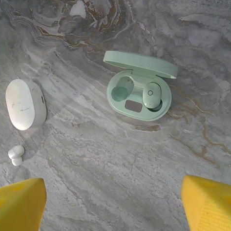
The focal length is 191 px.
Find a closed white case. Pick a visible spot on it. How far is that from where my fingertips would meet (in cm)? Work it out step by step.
Where the fingertips would meet: at (113, 186), depth ≈ 9.3 cm
Closed white case: at (26, 104), depth ≈ 20.9 cm
Forward = object depth - fingertip depth = 20.9 - 9.3 = 11.6 cm
Right of the fingertips ≈ -9.5 cm
Down from the fingertips ≈ -4.6 cm
Straight-line distance = sqrt(forward^2 + right^2 + down^2) = sqrt(11.6^2 + (-9.5)^2 + (-4.6)^2) = 15.7 cm
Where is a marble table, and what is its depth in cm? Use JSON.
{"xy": [101, 143], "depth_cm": 20.4}
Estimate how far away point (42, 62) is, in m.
0.231
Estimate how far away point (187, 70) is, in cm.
16.8
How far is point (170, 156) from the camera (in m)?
0.177
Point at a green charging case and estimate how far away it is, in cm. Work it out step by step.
Location: (139, 94)
Edges: (109, 81), (171, 93)
Size in the image = sqrt((171 - 109)^2 + (93 - 81)^2) = 63 px
Real size ≈ 5.6 cm
Distance = focal length * real size / size in the image = 191 * 5.6 / 63 = 17.0 cm
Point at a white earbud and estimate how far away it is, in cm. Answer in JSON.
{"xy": [16, 155], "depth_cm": 23.9}
